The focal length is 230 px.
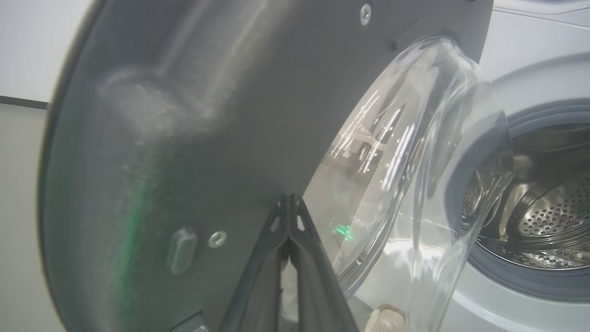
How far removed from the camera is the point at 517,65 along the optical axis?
0.300m

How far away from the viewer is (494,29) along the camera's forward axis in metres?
0.305

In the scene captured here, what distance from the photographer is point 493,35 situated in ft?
1.007

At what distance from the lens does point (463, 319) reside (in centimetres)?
42.5

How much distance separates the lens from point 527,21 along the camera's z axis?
0.284 meters

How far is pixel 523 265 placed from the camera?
0.372 meters

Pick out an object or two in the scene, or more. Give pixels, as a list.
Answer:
- open washing machine door (184, 139)

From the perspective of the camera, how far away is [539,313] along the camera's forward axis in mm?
357

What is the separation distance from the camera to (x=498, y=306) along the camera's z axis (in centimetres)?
39.3
